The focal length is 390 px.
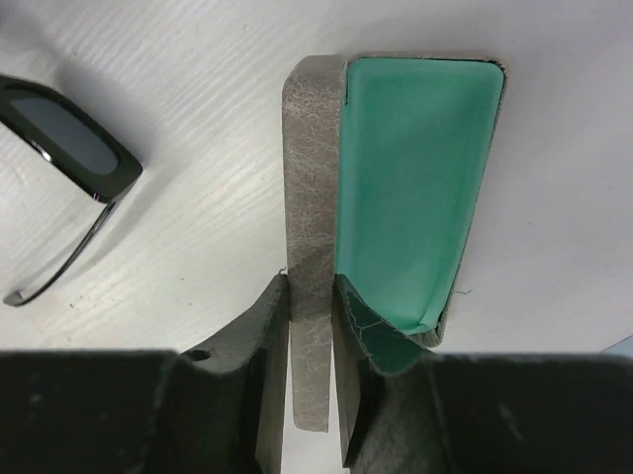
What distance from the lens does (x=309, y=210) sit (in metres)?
0.122

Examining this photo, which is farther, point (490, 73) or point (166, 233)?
point (166, 233)

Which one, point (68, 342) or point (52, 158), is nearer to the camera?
point (52, 158)

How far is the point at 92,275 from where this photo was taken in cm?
24.1

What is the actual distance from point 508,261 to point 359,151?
0.115 metres

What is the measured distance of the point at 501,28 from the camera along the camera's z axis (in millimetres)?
165

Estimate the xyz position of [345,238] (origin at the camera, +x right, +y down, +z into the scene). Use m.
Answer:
(0.016, 0.000, 0.209)

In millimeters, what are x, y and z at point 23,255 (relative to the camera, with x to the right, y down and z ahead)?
(-181, 10, 235)

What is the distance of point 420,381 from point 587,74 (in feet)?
0.650

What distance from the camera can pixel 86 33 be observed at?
171 mm

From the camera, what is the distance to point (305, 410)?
0.560 ft

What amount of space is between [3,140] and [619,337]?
0.386 metres

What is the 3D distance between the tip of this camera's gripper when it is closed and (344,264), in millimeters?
71

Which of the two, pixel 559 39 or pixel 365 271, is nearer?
pixel 559 39

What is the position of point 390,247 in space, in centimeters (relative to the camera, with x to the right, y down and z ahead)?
(4.1, 0.5, 21.3)

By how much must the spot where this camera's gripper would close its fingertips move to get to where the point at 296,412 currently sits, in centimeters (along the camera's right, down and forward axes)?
(-0.7, 6.1, 2.2)

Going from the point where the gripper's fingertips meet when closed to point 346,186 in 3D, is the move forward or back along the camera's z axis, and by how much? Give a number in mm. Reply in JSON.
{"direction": "forward", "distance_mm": 43}

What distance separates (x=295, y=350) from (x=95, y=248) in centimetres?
15.2

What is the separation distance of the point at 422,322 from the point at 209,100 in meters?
0.174

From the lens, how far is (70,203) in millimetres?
215

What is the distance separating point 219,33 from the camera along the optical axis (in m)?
0.169

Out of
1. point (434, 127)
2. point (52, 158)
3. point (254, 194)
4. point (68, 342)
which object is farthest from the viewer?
point (68, 342)

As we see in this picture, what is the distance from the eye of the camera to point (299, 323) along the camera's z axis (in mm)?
145

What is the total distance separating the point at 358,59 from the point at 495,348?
208 mm

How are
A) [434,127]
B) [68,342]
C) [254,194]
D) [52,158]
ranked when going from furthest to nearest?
[68,342], [254,194], [434,127], [52,158]

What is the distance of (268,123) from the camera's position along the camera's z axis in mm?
189

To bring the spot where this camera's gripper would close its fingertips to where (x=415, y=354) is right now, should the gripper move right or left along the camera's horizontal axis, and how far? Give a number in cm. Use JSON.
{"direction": "right", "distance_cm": 2.2}
